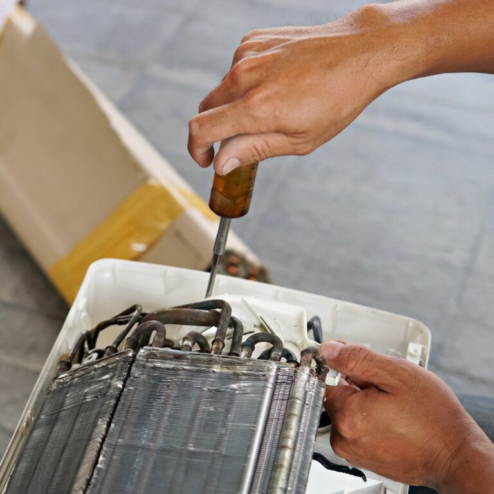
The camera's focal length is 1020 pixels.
Work out how far the aluminum fin stack at (175,410) is from the camera's viewpoint. In metres, please. Round it. Answer: ~0.67 meters.
What's the as-the-crow-flies distance from the black wire at (338,467) to the aluminum fin stack at (175,410)? In metres, please. Round it. Answer: ~0.15 meters.
I need to know which of pixel (334,326) and pixel (137,363) is farther from the camera. Answer: Pixel (334,326).
How far away from the viewer does the black wire at (338,467) sit? In metres, please. Round it. Answer: ~0.75 meters.
